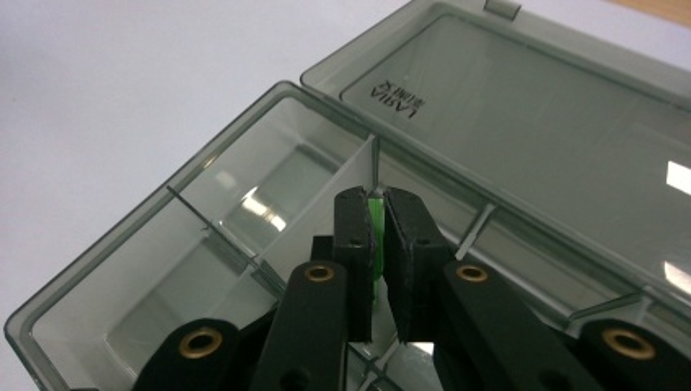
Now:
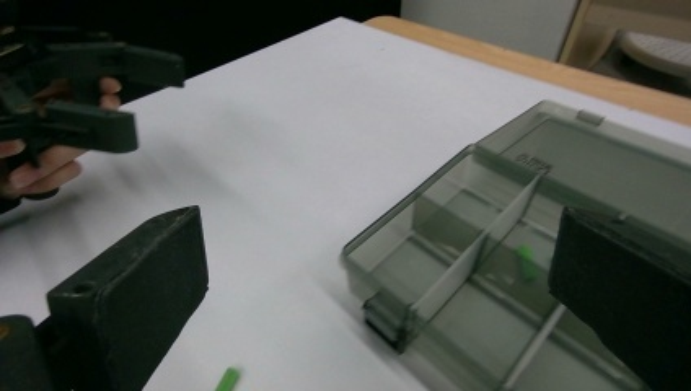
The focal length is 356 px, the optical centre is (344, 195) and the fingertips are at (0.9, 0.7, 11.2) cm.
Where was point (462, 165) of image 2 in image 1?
[277, 113]
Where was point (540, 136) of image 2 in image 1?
[424, 45]
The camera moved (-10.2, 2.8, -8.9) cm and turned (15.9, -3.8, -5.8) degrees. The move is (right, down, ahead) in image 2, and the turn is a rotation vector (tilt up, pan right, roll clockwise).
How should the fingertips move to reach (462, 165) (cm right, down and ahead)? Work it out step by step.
Same point in image 1: (277, 113)
Lens distortion: small
Corrected for the turn = (277, 113) rotated by (-15.9, 3.8, 5.8) degrees = (306, 208)
Shift in x = 306 - 462 = -156 px
Pixels from centre = 306 - 344 = -38 px
Depth = (focal length * move right - pixels from centre * move ahead) / shift = (356 * (-10.2) - (-38) * (-8.9)) / (-156) = (-3631.2 - 338.2) / (-156) = -3969.4 / (-156) = 25.4 cm
Right of the camera = (x - centre x) * depth / focal length = (462 - 344) * 25.4 / 356 = 8.4 cm
Down from the camera = (y - centre y) * depth / focal length = (165 - 195) * 25.4 / 356 = -2.1 cm
Offset = (right, down, depth) - fingertips = (8.4, -2.1, 25.4) - (0.9, 0.7, 11.2) = (7.5, -2.8, 14.2) cm
If I closed now, would that point be between the fingertips? no
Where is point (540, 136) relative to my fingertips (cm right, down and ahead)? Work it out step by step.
Same point in image 1: (424, 45)
Lens distortion: small
Corrected for the turn = (424, 45) rotated by (-15.9, 3.8, 5.8) degrees = (452, 159)
Shift in x = 452 - 540 = -88 px
Pixels from centre = 452 - 344 = 108 px
Depth = (focal length * move right - pixels from centre * move ahead) / shift = (356 * (-10.2) - 108 * (-8.9)) / (-88) = (-3631.2 - (-961.2)) / (-88) = -2670 / (-88) = 30.3 cm
Right of the camera = (x - centre x) * depth / focal length = (540 - 344) * 30.3 / 356 = 16.7 cm
Down from the camera = (y - centre y) * depth / focal length = (136 - 195) * 30.3 / 356 = -5.0 cm
Offset = (right, down, depth) - fingertips = (16.7, -5.0, 30.3) - (0.9, 0.7, 11.2) = (15.8, -5.7, 19.1) cm
If I closed now, would that point be between the fingertips? no
